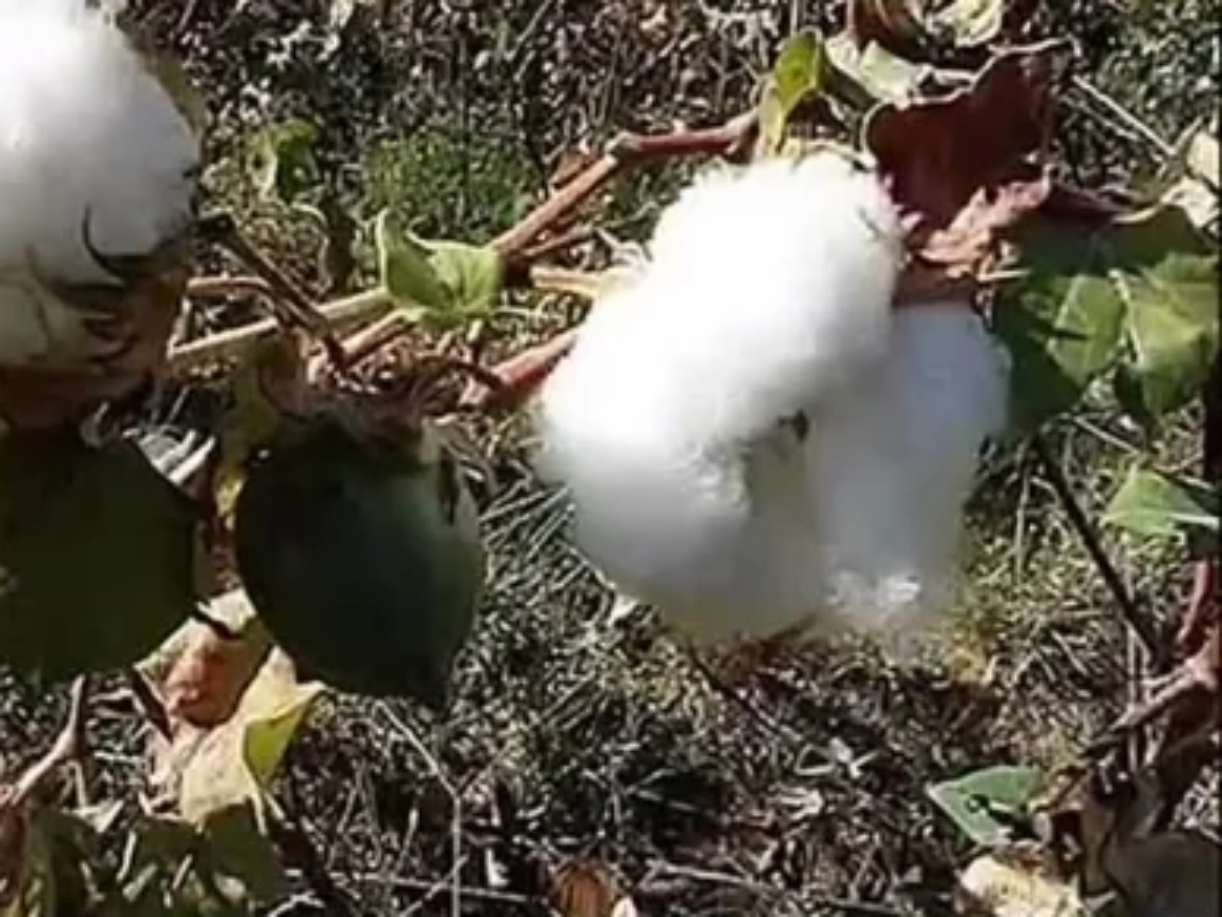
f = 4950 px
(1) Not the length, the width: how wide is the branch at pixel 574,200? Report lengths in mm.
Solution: 4 mm.
